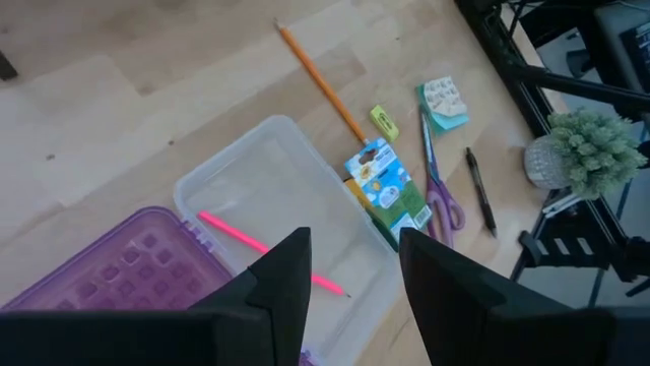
[request] When the yellow eraser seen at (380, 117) is pulled away from the pink pencil seen at (242, 239), which side of the yellow eraser goes last, right or left?
[reply] left
[request] If the yellow eraser were removed, would the number of items to the right of the gripper, from the camera's view, go down?
[reply] yes
[request] If y counts upward from the bottom of the image, does min(y of the pink pencil seen at (242, 239), y of the yellow eraser) equal the y of the pink pencil seen at (242, 239)?
[reply] yes
[request] Pushing a blind up over this picture from the bottom, which disappears first: the pink pencil seen at (242, 239) or the orange pencil seen at (287, 36)?
[reply] the pink pencil
